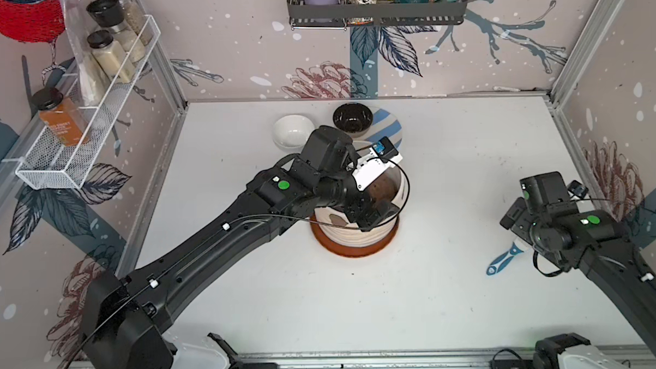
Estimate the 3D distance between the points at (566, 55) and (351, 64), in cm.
64.4
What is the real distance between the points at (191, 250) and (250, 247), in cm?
7.6
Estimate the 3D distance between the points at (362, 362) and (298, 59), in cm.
80.2
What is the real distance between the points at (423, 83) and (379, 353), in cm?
77.7
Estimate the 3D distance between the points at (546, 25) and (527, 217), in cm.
64.3
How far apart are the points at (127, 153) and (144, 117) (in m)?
0.13
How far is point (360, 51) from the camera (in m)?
1.18
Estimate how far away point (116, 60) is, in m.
0.79
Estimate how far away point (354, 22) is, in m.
0.89
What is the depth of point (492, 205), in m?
1.00
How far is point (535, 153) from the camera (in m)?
1.11
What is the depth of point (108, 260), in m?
0.91
